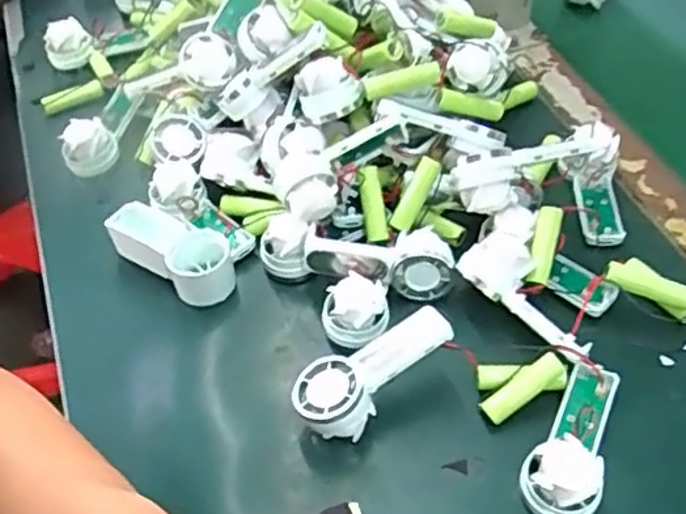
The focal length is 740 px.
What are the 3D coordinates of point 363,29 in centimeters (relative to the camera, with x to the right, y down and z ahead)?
(1.5, -16.9, 55.5)

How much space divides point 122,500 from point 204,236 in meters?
0.257

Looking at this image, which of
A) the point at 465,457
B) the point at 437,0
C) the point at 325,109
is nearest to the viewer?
the point at 465,457

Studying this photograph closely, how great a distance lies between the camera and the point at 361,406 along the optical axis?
0.398 m

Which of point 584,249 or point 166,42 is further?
point 166,42

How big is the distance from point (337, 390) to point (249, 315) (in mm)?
108

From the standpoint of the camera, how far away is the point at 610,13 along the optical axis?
0.726m

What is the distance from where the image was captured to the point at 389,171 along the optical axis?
1.742 ft

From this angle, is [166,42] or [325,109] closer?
[325,109]

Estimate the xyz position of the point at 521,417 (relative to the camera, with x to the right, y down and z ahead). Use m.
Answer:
(0.102, 0.092, 0.420)

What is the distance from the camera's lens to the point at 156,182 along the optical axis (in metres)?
0.543

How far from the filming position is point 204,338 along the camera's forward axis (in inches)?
19.29

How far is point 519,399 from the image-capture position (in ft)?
1.382

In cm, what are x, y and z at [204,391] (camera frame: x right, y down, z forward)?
(-8.9, 8.7, 47.5)

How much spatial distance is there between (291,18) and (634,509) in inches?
15.05

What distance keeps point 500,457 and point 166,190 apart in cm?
30.0

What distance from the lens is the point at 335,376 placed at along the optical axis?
0.410 metres

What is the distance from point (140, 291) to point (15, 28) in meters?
0.388

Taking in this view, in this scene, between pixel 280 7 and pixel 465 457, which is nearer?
pixel 465 457

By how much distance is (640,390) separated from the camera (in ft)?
1.409

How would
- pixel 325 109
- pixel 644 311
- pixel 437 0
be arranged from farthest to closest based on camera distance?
pixel 437 0
pixel 325 109
pixel 644 311

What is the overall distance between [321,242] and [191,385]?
127mm

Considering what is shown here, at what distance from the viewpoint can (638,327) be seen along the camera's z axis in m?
0.451
